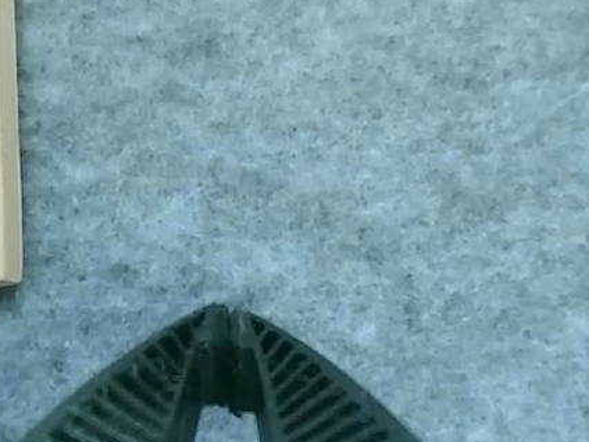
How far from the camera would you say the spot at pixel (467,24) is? ~0.154 meters.
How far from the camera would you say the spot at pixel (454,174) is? ~0.147 meters.
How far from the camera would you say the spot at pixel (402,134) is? ~0.150 meters.
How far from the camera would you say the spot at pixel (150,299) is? ~0.148 meters.
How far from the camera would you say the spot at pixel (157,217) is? ~0.152 meters.
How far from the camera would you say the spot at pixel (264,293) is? ~0.146 meters.
